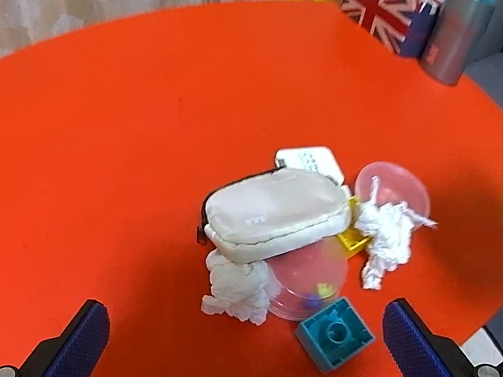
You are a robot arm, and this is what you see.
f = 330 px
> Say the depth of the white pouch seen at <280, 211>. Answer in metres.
0.182
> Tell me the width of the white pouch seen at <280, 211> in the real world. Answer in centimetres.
8.3
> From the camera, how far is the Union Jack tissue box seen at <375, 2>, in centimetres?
39.1
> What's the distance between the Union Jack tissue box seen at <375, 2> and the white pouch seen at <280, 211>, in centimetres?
41.2
